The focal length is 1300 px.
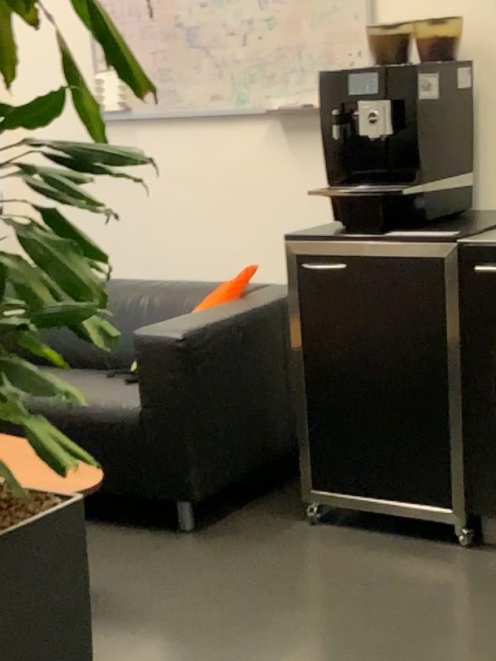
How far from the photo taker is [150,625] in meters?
3.37

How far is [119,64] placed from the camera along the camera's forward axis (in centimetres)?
185

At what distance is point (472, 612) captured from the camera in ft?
10.8

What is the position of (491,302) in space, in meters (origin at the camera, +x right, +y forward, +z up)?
(0.65, 3.46, 0.07)

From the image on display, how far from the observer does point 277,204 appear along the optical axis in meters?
4.64

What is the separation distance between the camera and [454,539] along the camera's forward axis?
370cm

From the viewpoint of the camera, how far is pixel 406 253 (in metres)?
3.60

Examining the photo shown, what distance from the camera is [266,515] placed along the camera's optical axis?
13.8ft

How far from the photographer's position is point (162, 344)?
402cm

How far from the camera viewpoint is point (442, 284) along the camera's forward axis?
3.55 m
